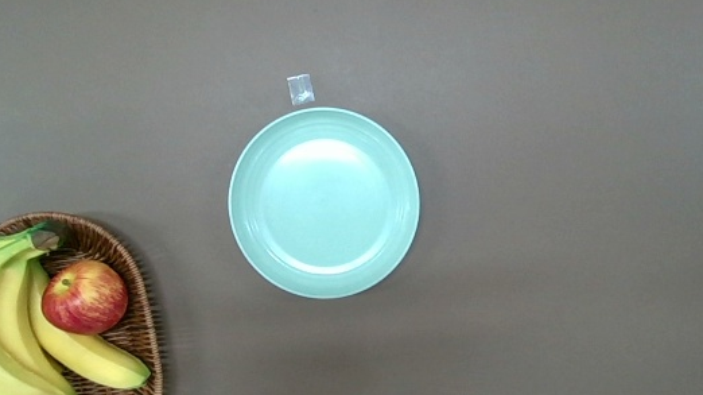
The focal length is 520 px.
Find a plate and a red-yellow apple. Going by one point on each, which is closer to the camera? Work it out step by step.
Plate: pixel (322, 189), depth ≈ 55.7 cm
Red-yellow apple: pixel (86, 295), depth ≈ 50.1 cm
Depths: 50.1 < 55.7
Closer to the camera: red-yellow apple
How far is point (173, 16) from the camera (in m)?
0.551
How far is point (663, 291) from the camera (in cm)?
56.3
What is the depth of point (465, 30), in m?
0.546
